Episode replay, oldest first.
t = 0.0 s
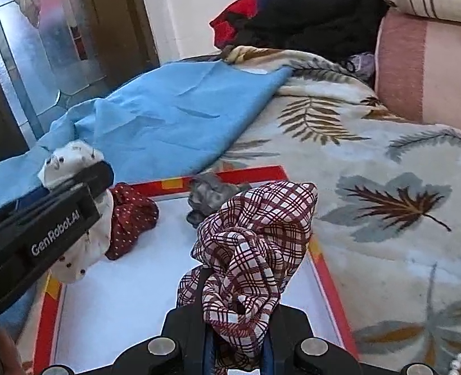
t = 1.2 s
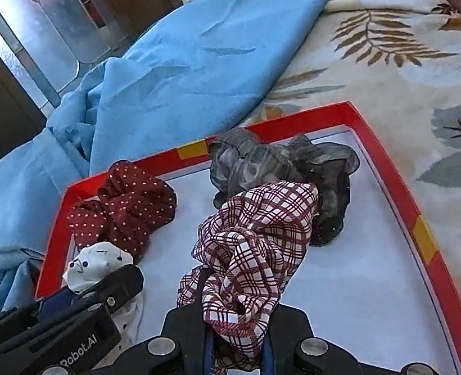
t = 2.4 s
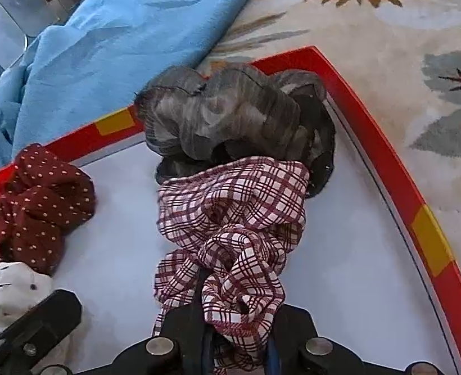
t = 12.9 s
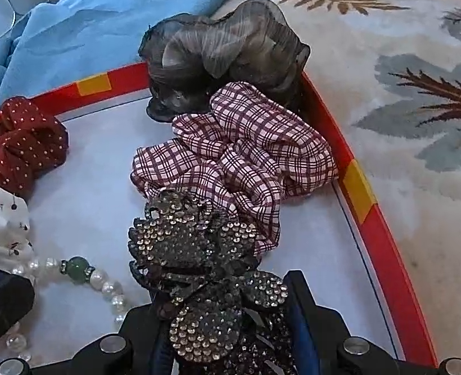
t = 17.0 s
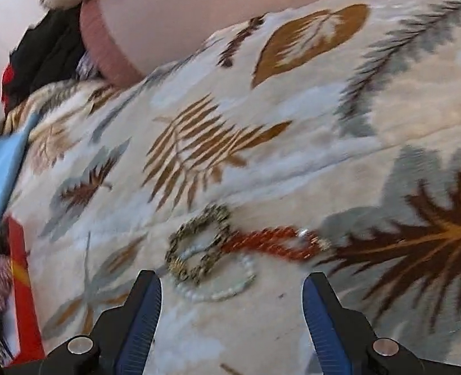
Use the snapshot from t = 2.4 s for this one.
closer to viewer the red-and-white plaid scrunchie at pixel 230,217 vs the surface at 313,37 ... red-and-white plaid scrunchie at pixel 230,217
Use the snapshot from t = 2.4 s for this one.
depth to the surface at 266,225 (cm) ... 11.3
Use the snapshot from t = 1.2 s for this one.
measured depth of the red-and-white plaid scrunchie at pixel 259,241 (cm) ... 11.3
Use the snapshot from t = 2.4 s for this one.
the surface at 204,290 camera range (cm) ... 9.8
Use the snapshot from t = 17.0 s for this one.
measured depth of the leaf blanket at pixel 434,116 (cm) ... 21.1
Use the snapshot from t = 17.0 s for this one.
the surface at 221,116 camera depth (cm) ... 34.4
